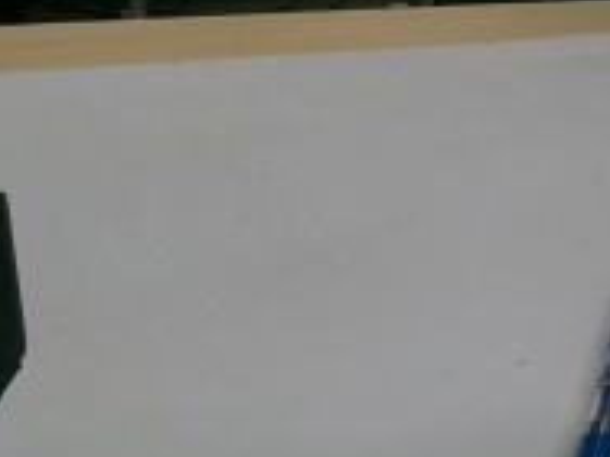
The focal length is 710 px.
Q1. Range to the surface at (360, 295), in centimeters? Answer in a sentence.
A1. From where the picture was taken, the surface at (360, 295) is about 26.6cm away.

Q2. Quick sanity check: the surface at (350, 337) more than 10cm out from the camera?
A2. yes

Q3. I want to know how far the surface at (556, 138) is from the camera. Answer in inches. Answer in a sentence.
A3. The surface at (556, 138) has a depth from the camera of 14.5in.

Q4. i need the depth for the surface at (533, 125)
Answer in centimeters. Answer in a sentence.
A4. The camera sees the surface at (533, 125) at a depth of 37.7cm.

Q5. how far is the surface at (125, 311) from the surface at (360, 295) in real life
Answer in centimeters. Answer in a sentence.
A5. In the real scene, the surface at (360, 295) and the surface at (125, 311) are separated by 8.5cm, point to point.

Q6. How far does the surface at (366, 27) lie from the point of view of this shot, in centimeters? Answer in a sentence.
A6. Along the camera's viewing axis, the surface at (366, 27) is 49.2cm out.

